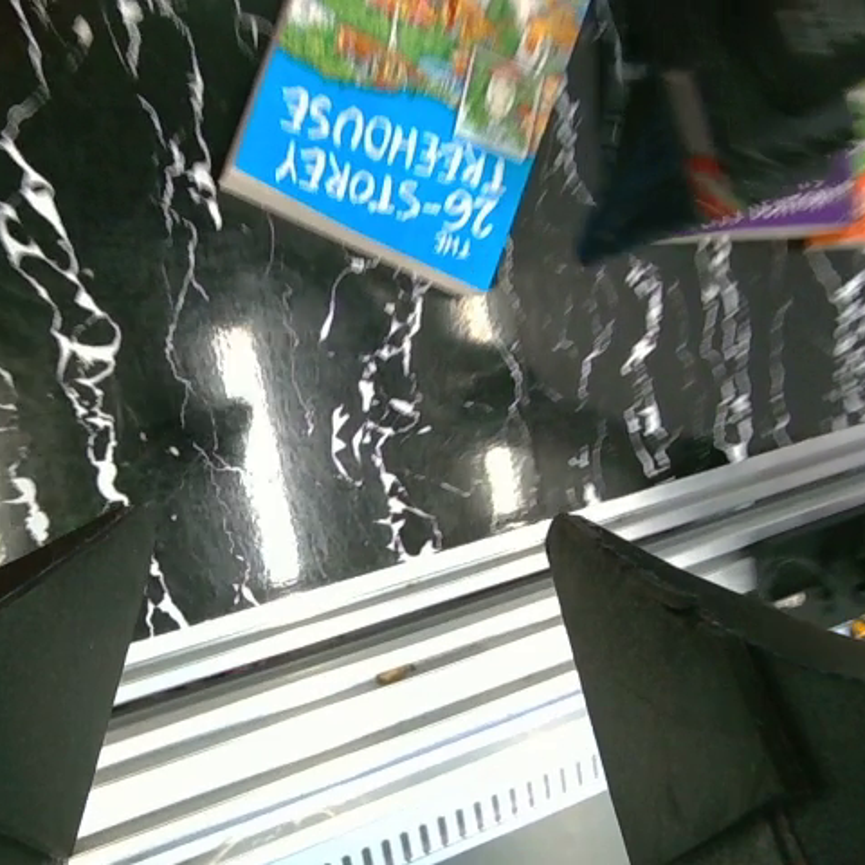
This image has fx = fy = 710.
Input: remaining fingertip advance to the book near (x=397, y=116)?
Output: Approximately 220 mm.
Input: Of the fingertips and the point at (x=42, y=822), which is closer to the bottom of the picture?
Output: The point at (x=42, y=822).
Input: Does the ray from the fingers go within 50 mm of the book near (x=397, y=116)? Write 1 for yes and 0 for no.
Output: 1
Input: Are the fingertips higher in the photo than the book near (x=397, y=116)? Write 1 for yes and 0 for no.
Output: 0.
